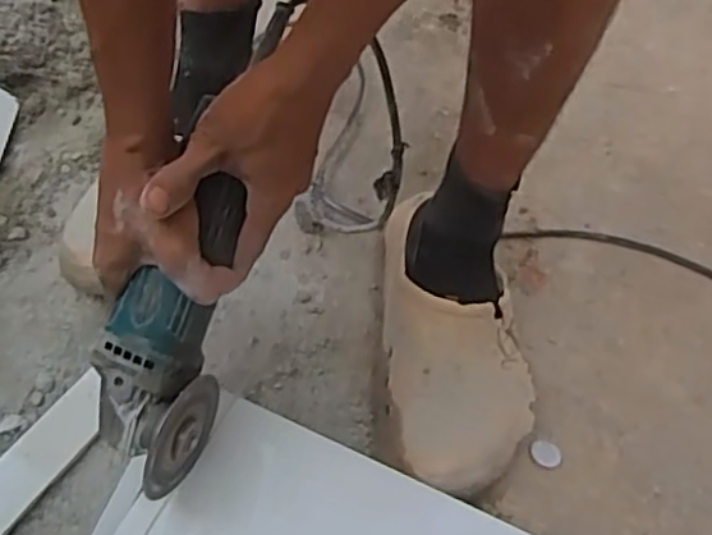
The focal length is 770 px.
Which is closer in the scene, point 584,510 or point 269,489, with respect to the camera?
point 269,489

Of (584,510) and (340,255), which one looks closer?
(584,510)

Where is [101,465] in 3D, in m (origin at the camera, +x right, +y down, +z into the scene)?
(-0.214, 0.166, 0.619)

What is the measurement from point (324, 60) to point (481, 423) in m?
0.323

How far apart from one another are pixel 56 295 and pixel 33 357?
0.068 metres

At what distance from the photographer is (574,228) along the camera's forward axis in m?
0.793

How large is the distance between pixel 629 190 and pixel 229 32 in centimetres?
42.9

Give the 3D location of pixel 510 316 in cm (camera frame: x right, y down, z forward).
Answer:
(12.8, 4.4, 67.7)

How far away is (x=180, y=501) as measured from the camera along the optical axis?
0.528 metres

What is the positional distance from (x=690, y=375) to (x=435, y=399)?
24.0cm

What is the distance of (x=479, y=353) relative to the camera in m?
0.644

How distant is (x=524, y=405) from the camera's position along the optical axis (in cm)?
63.8

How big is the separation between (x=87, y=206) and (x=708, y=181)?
632 mm

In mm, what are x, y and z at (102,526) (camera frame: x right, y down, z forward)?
(-198, 203, 575)

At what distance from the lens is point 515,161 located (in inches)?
23.34

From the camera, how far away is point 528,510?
0.625 metres

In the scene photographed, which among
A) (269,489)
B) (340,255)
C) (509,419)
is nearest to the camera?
(269,489)

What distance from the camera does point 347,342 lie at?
70.6 cm

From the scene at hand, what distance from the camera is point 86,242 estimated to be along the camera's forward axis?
0.675 metres

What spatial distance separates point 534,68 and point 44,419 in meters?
0.466

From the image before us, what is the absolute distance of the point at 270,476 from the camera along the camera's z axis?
543 millimetres

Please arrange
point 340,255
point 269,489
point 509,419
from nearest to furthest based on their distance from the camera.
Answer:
1. point 269,489
2. point 509,419
3. point 340,255
